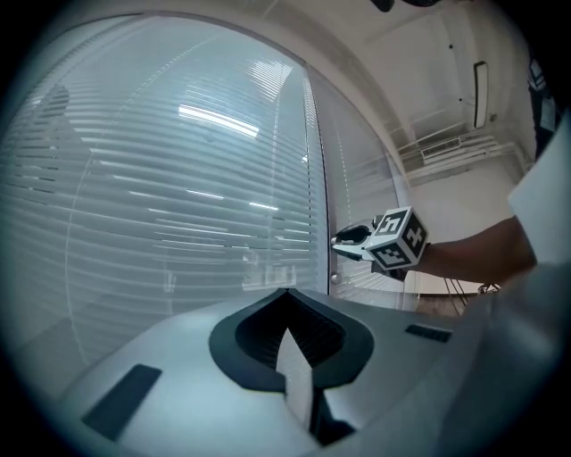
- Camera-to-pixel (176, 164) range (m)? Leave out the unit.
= 0.170
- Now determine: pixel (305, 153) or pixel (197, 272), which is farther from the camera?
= pixel (305, 153)
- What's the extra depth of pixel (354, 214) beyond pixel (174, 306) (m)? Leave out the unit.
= 0.312
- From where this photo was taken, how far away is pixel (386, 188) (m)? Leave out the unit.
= 0.830
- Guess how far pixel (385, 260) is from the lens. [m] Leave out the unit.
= 0.185
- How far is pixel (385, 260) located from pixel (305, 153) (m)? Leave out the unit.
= 0.328
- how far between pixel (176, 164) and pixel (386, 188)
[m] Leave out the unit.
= 1.138
